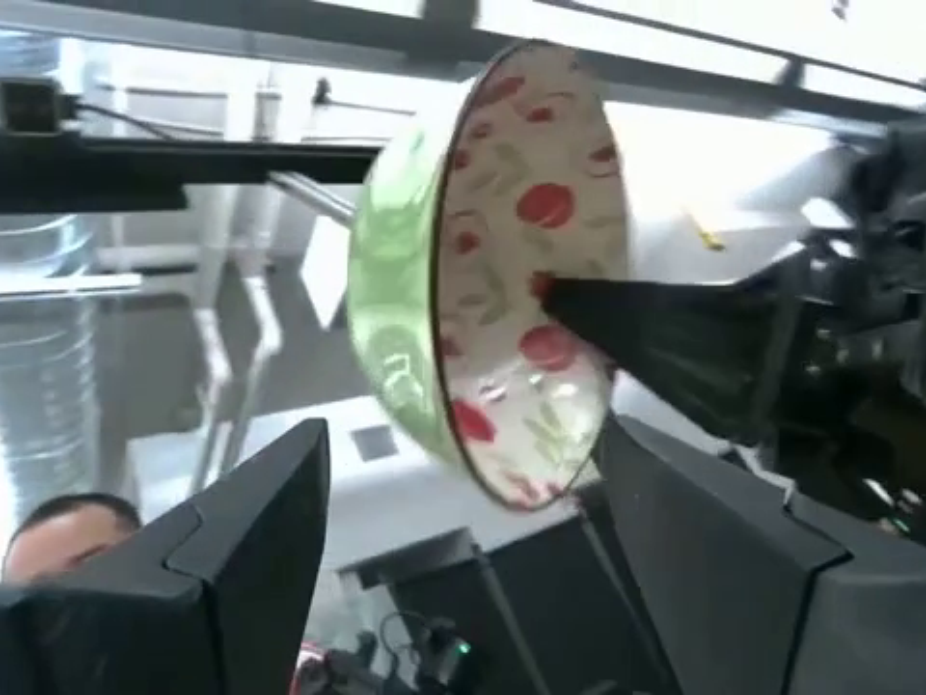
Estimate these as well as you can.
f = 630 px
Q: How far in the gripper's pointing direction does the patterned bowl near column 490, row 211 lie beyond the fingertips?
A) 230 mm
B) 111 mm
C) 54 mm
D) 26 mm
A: B) 111 mm
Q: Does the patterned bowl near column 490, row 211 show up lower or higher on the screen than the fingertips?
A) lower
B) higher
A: B) higher
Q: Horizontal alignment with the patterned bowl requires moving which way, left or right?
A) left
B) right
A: B) right
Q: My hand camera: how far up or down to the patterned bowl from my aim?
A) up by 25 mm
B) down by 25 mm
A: A) up by 25 mm
